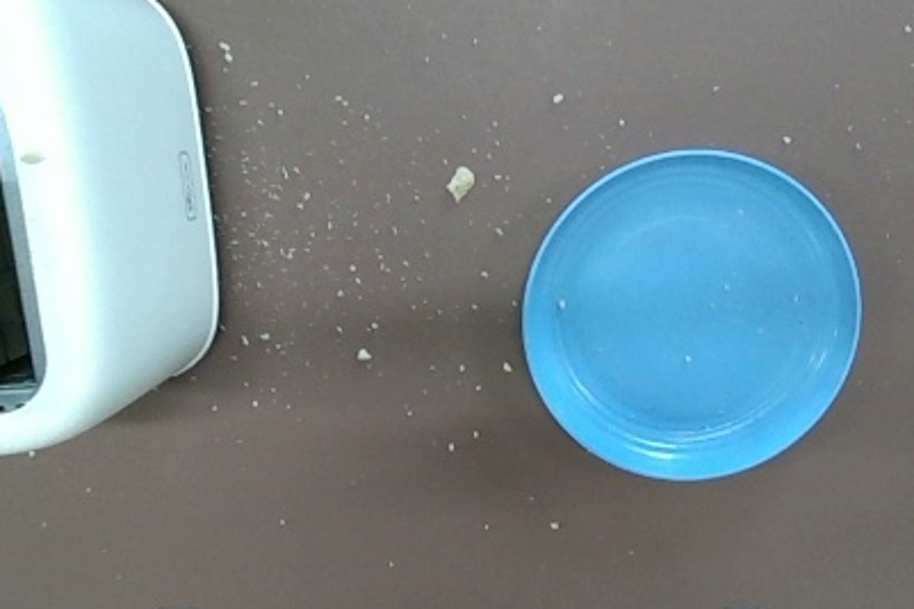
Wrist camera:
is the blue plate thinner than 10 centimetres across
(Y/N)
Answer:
N
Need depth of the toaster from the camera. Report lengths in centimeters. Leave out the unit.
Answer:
35.9
